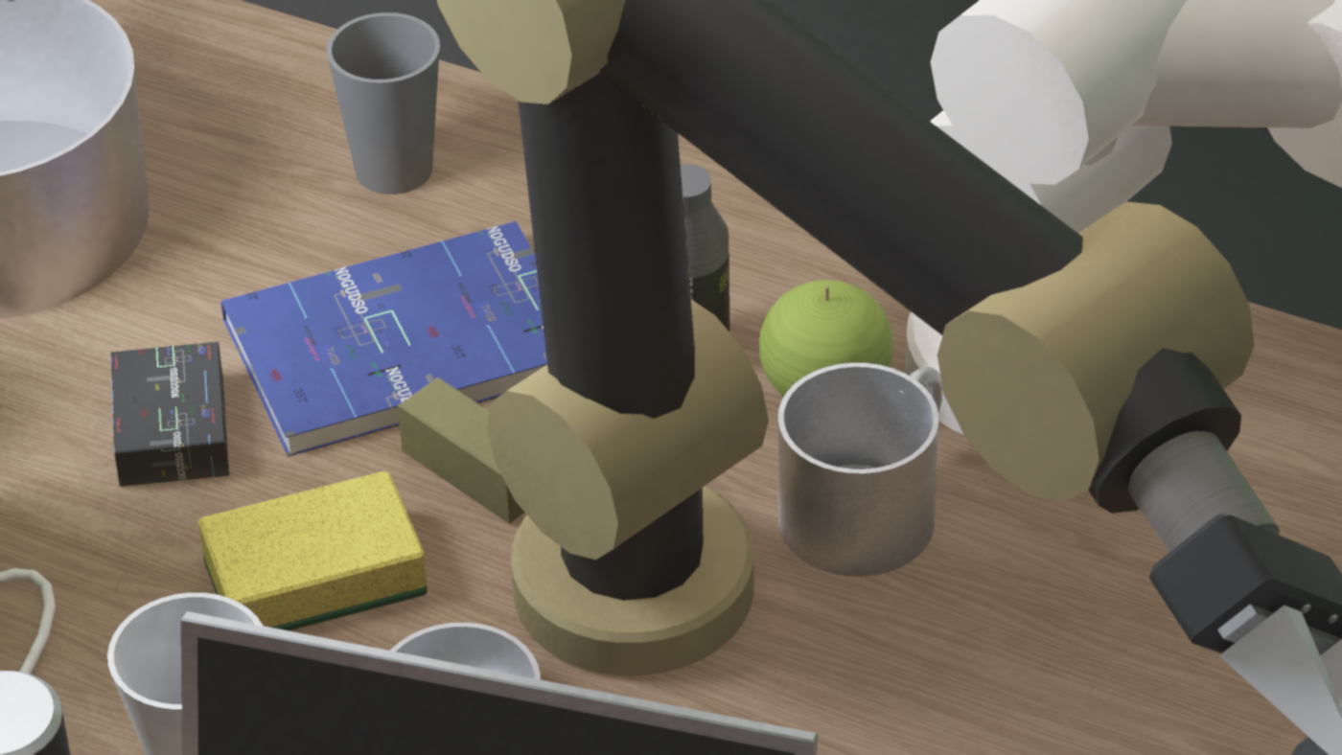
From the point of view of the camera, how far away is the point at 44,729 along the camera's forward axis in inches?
79.63

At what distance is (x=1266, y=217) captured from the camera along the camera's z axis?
350.6 centimetres

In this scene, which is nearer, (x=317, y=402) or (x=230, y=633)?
(x=230, y=633)

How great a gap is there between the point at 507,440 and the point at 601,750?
27.3 cm

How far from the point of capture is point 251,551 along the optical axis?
223.7 centimetres

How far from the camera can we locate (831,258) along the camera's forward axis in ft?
8.09

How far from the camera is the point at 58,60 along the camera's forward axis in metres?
2.53

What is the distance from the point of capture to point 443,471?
91.35 inches

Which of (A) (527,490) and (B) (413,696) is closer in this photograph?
(B) (413,696)

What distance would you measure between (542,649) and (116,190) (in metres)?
0.43

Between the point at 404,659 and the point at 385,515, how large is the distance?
32.1 cm

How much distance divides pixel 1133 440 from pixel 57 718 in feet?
1.91

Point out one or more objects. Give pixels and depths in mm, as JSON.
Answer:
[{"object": "book", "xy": [390, 334], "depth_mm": 2396}, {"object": "box", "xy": [169, 414], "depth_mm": 2330}]

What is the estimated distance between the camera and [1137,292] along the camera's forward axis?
1.88 meters

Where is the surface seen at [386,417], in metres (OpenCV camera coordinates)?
(-0.170, 0.024, 2.355)

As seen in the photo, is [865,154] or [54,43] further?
[54,43]

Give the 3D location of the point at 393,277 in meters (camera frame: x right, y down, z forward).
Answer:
(-0.172, -0.062, 2.435)

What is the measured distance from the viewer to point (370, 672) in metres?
1.95
